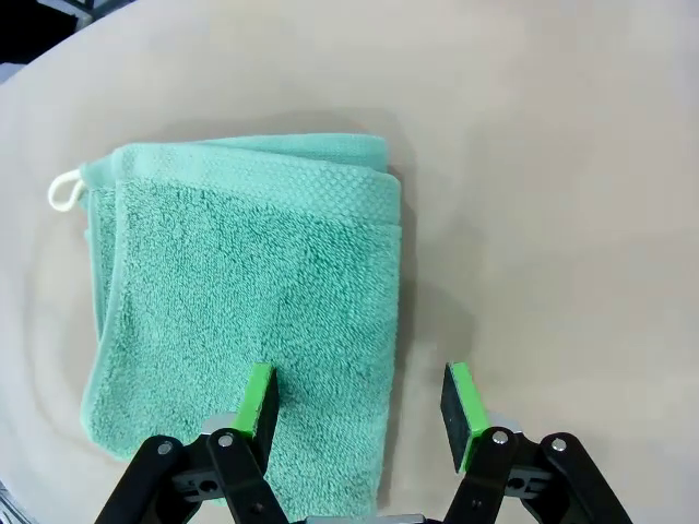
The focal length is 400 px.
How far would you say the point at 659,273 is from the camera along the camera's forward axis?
12.7 cm

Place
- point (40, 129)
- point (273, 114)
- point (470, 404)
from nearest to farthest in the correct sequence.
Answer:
point (470, 404), point (273, 114), point (40, 129)

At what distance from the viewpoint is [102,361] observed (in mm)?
167

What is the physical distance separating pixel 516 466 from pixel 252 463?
6.7cm

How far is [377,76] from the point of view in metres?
0.15

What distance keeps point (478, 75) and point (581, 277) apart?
8.9 centimetres

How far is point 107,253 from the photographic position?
0.17 metres

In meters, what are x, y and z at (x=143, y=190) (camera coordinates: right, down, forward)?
(-0.090, -0.034, 0.154)

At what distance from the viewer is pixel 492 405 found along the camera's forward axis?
157 mm

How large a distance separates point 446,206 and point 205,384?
4.97 inches

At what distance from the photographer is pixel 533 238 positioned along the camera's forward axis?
5.58 inches

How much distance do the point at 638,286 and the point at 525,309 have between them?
0.164 ft

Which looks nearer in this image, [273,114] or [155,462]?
[155,462]

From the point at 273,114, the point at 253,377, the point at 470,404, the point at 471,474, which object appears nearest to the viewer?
the point at 471,474

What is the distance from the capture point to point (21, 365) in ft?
0.95

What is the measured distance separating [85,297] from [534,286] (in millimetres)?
264

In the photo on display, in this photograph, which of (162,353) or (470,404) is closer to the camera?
(470,404)

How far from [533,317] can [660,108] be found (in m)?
0.10

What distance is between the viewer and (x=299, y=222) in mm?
134

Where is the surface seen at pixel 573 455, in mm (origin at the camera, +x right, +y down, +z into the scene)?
(57, 47, 82)

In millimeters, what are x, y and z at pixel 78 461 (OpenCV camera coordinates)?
(-260, 182, 281)

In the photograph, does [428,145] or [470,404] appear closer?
[470,404]

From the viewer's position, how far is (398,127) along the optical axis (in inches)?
5.92
